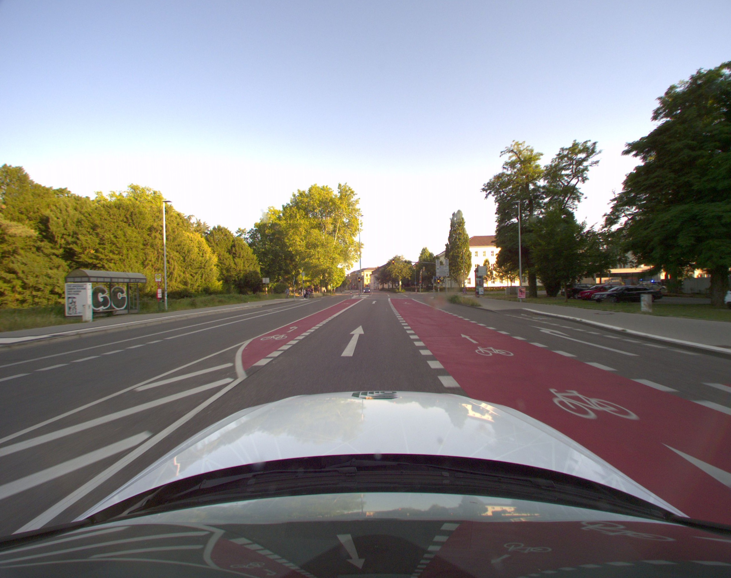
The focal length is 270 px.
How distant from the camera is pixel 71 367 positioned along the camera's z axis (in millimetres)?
6013

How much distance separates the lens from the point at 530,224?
24925 millimetres

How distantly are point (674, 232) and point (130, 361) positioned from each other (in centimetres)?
2713

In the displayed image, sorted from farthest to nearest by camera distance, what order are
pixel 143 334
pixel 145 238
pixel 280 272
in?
pixel 280 272 → pixel 145 238 → pixel 143 334

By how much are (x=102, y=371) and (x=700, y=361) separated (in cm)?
1215

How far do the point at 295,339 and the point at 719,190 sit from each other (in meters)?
27.4

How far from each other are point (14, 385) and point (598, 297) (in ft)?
106

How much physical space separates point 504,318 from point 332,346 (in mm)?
9904

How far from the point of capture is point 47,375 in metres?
5.38

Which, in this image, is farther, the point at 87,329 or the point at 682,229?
the point at 682,229

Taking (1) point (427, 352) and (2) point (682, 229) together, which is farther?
(2) point (682, 229)

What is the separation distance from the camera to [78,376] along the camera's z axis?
206 inches

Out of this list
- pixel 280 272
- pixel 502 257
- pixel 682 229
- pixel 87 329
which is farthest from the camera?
pixel 280 272

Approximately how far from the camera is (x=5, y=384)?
16.0ft

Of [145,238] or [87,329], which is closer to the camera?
[87,329]

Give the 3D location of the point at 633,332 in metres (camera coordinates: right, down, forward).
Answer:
(8.54, 1.43, 8.87)

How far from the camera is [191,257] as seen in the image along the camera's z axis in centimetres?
4711

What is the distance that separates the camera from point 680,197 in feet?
64.0

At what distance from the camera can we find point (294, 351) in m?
6.50

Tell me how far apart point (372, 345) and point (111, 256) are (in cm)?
4609

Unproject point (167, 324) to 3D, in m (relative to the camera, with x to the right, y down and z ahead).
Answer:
(-10.08, 1.83, 13.59)

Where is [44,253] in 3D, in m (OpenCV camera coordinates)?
(-44.58, -4.58, 37.44)

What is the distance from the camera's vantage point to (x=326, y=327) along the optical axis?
10.3 meters
